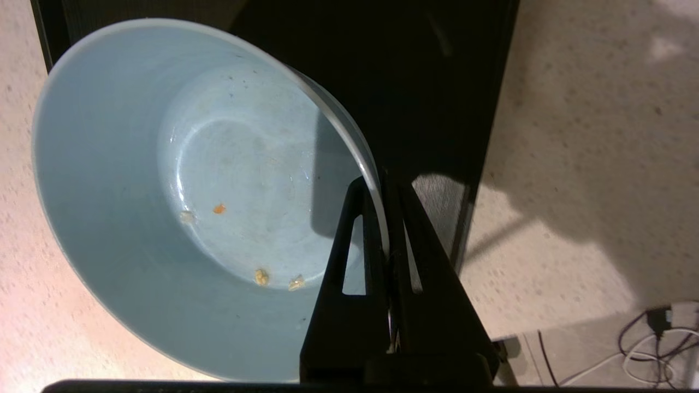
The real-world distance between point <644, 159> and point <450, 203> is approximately 9.9 centimetres.
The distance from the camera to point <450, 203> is 20.2 centimetres.
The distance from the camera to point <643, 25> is 16.1 centimetres.
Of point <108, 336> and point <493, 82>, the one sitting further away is point <108, 336>.
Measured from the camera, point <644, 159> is 17.9 centimetres away.
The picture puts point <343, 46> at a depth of 18.6 centimetres.
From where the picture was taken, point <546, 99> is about 17.9 centimetres away.
